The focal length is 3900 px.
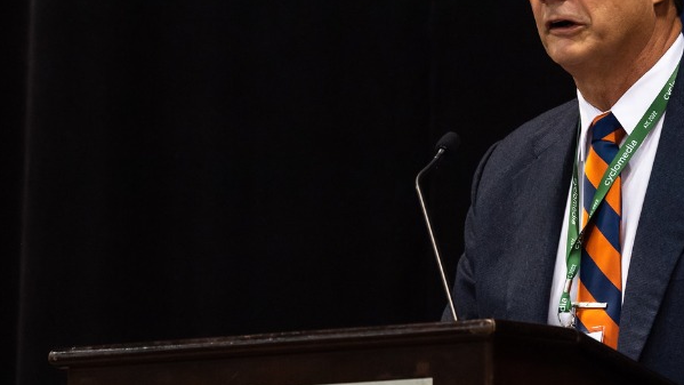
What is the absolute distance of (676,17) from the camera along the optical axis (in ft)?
18.0

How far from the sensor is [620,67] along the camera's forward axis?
17.6 ft

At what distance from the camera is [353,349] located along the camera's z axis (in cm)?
395

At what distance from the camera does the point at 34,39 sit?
8380 millimetres

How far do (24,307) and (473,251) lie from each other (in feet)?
8.68

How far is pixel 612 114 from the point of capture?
5360 millimetres

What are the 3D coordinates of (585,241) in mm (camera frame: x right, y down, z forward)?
(320, 65, 5134)

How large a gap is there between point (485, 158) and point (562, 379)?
193 centimetres

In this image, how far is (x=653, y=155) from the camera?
516 cm

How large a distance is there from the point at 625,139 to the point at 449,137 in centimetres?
28

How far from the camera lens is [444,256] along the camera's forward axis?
795cm

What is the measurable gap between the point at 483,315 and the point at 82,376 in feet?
3.97

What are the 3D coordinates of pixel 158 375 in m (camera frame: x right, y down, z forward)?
(-0.20, 0.20, 4.16)

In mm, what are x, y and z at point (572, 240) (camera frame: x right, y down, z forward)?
(305, 64, 5165)

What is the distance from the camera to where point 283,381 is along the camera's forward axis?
13.2 feet

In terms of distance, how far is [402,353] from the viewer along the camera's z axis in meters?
3.91

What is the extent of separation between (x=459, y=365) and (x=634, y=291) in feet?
3.60

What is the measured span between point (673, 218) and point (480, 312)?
517 millimetres
